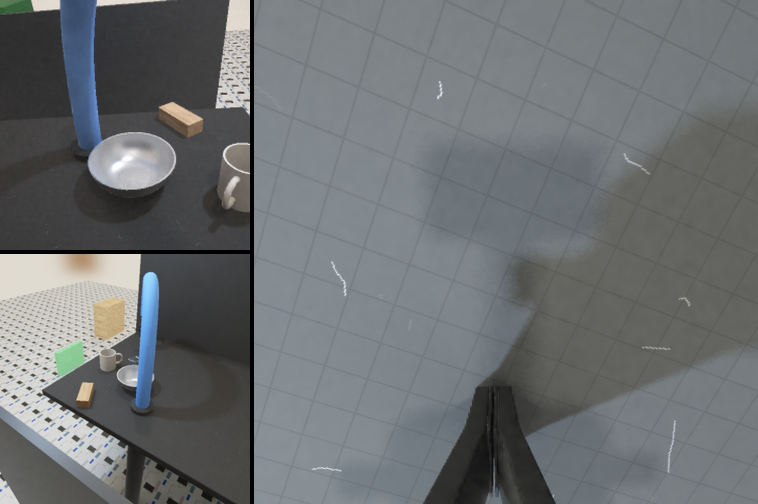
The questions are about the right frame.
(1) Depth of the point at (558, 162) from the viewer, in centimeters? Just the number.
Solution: 11.4
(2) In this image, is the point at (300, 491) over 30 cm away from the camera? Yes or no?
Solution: No
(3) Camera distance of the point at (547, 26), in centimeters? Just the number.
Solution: 10.5
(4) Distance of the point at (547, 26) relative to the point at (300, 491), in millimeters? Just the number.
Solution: 166
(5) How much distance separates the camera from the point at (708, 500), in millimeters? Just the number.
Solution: 152
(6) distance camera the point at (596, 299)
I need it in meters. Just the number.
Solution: 0.127
